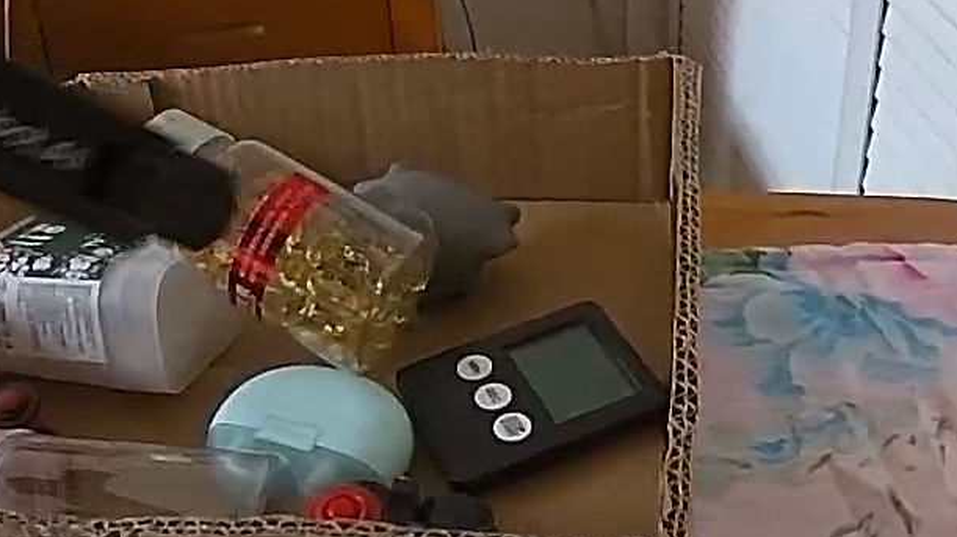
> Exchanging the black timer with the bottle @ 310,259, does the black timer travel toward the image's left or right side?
Left
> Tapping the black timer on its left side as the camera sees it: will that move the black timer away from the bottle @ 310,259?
Yes
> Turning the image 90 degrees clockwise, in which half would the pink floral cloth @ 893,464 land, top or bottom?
Bottom
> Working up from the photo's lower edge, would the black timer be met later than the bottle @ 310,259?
No
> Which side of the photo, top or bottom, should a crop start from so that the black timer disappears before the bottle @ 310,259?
Bottom
